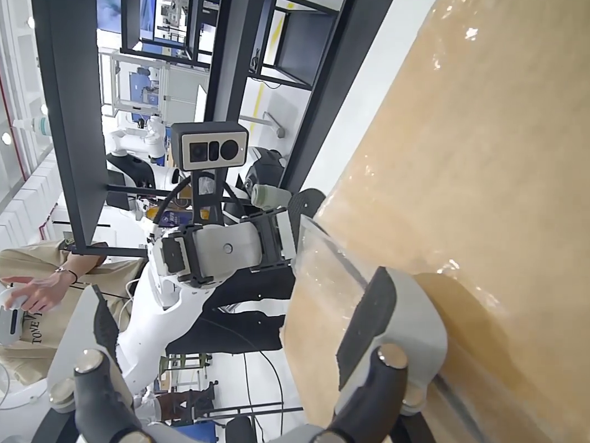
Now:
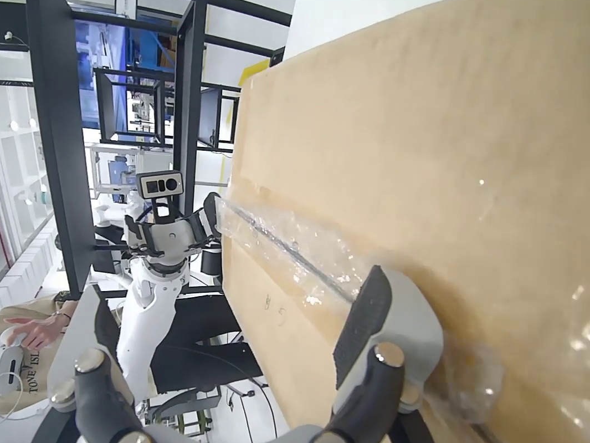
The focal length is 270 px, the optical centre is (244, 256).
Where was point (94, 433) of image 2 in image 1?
on the gripper
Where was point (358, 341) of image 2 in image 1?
on the gripper
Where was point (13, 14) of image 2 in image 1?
out of view
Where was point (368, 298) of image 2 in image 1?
on the gripper
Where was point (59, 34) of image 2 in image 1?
out of view
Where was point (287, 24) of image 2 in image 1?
out of view
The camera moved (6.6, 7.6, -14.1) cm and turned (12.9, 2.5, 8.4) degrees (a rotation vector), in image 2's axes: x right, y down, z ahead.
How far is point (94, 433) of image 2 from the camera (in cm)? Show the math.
Match in image 1: it moves with the camera, so can't triangulate
Depth ~ 6.0 cm
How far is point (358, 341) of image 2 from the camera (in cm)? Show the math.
Match in image 1: it moves with the camera, so can't triangulate
Depth ~ 7.9 cm
